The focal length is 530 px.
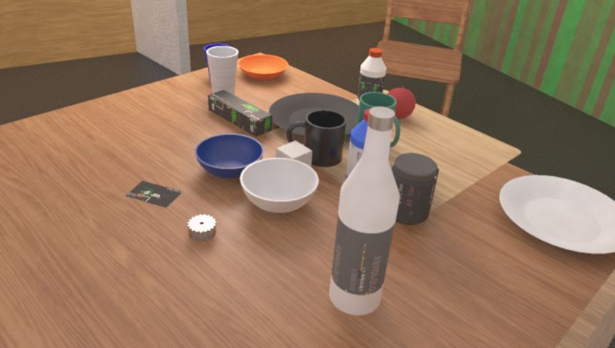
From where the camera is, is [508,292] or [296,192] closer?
[508,292]

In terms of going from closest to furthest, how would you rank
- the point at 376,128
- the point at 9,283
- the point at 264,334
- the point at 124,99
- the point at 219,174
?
the point at 376,128 < the point at 264,334 < the point at 9,283 < the point at 219,174 < the point at 124,99

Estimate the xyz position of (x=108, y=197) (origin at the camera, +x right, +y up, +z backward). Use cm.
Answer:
(-35.5, -4.3, -94.8)

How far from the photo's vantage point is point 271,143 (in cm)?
114.3

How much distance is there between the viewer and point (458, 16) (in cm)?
269.6

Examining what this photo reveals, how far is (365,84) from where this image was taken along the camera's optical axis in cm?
127.9

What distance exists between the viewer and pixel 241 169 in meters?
0.977

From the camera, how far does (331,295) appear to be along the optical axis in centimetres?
76.8

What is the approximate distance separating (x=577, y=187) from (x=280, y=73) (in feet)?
2.502

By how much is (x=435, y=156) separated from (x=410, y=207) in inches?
10.63

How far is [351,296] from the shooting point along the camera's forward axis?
0.735 m

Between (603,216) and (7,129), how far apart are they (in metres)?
1.202

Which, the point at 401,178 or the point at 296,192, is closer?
the point at 401,178

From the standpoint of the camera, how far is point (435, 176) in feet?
2.953

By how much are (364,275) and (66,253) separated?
1.523 feet

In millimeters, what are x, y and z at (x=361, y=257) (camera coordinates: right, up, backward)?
(70, -110, -694)

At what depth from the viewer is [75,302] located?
743 millimetres
